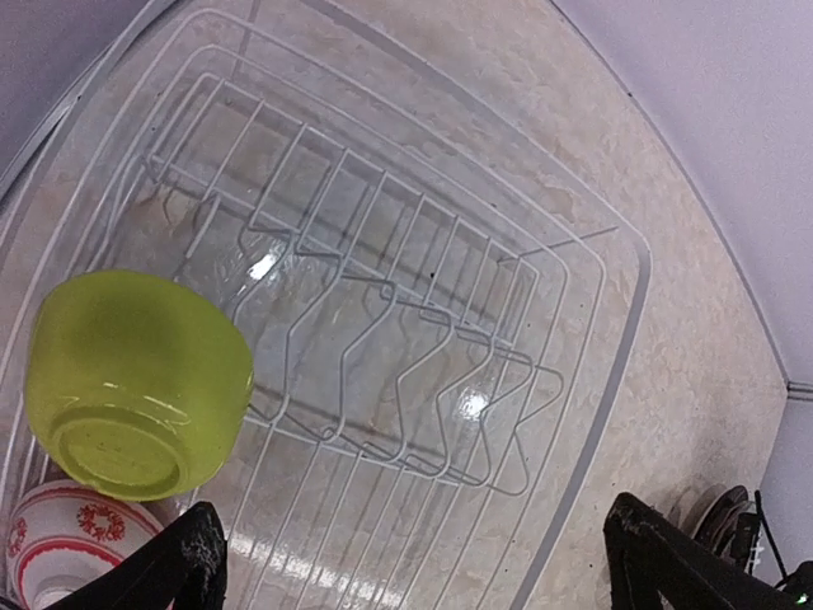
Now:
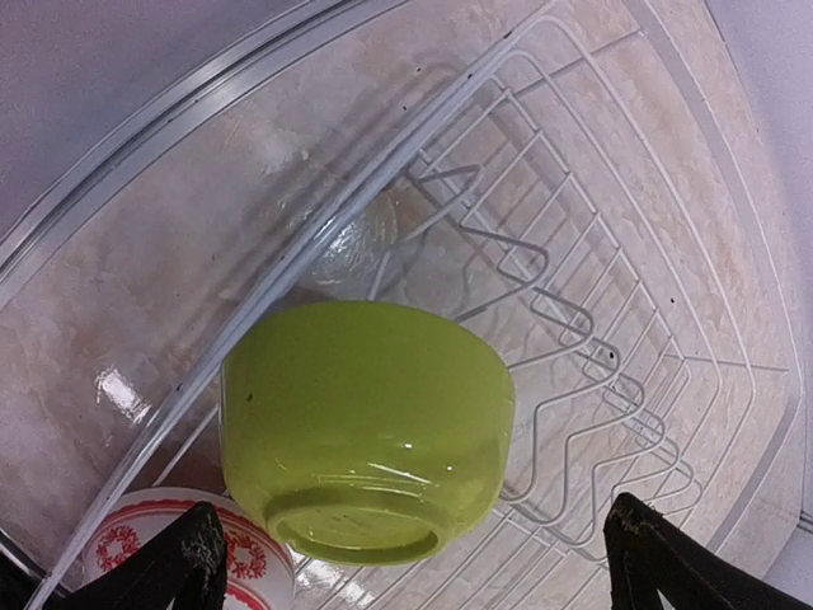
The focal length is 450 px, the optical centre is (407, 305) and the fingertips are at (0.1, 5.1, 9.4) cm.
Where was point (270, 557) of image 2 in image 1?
[129, 522]
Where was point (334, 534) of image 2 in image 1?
[115, 469]
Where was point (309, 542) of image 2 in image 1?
[105, 481]
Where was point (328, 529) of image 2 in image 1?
[107, 463]
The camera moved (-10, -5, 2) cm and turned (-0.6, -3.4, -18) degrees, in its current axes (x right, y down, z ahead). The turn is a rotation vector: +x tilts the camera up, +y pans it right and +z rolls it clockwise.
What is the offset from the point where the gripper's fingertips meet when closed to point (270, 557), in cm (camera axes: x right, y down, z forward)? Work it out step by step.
Same point in image 1: (129, 522)
Lens distortion: too large to triangulate
Estimated depth ≈ 17.3 cm
Right of the camera ≈ -6.1 cm
Down from the camera ≈ 11.2 cm
Offset = (right, down, depth) - fingertips = (-6.1, 11.2, 17.3) - (0.1, 5.1, 9.4) = (-6.2, 6.1, 7.9) cm
If I closed now, would that point be between the fingertips? no
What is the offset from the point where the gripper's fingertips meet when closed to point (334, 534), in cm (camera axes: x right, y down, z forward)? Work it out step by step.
Same point in image 1: (115, 469)
Lens distortion: too large to triangulate
Estimated depth ≈ 13.5 cm
Right of the camera ≈ -2.4 cm
Down from the camera ≈ 7.6 cm
Offset = (right, down, depth) - fingertips = (-2.4, 7.6, 13.5) - (0.1, 5.1, 9.4) = (-2.5, 2.5, 4.1) cm
If I closed now, would that point be between the fingertips? no
